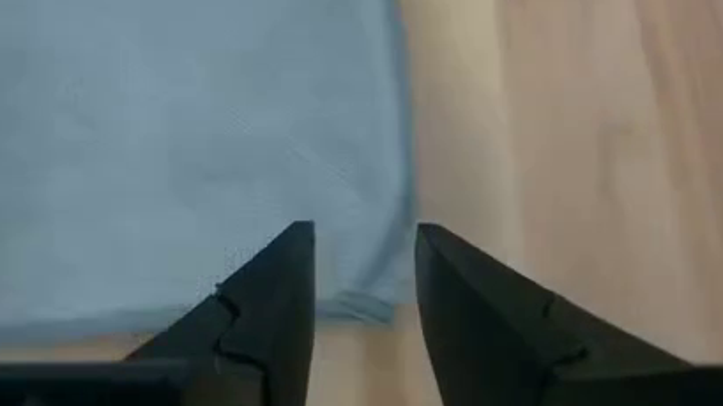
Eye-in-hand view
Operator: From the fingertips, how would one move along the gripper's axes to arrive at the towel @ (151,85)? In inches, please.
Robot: 2.3 left; 0.6 up; 2.6 forward
